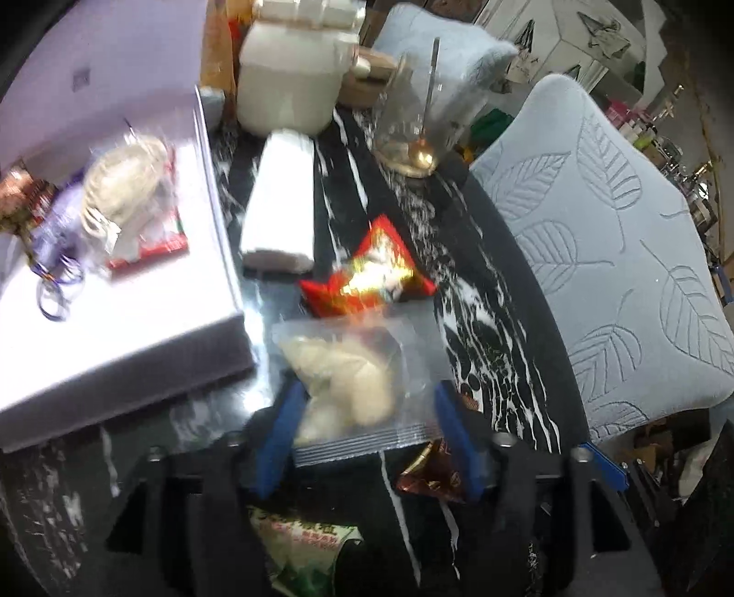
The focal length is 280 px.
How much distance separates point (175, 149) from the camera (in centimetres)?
17.4

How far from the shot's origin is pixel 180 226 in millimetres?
143

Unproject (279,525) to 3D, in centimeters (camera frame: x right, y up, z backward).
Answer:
(-3.7, -9.1, -9.0)

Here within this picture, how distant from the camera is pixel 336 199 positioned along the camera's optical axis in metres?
0.21

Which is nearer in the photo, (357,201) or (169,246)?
(169,246)

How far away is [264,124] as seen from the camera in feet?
0.64

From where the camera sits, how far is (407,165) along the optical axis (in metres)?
0.24

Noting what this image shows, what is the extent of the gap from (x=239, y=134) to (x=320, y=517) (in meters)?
0.30

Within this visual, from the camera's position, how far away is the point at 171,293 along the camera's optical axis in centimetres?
13.2

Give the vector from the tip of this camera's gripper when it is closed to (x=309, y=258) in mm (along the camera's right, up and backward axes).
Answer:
(-32, 65, -27)

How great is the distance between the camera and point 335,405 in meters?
0.12

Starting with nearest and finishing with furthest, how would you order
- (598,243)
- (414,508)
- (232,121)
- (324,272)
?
(414,508), (324,272), (232,121), (598,243)

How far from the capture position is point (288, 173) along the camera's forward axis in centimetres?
17.7

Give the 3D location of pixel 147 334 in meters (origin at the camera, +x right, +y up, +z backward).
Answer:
(-0.117, -0.013, -0.118)

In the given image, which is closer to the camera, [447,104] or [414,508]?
[414,508]

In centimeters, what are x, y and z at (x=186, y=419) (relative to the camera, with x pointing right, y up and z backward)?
(-8.9, -5.4, -11.1)

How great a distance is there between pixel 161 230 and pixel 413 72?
220mm

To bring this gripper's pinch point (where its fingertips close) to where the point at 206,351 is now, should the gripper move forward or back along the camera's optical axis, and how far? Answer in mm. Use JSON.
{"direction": "back", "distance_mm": 36}

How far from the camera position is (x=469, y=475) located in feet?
0.23

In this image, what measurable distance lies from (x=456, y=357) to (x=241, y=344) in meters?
0.13

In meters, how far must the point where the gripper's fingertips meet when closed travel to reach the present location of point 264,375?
0.05

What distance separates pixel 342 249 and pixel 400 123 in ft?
0.44

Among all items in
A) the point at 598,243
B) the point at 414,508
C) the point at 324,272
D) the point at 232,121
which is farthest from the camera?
the point at 598,243

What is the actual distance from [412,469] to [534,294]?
0.21 m

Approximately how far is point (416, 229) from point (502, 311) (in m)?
0.10

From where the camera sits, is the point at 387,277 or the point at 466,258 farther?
the point at 466,258

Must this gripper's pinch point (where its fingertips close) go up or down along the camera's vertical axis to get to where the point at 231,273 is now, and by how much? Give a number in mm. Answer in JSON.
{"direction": "up", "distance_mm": 48}
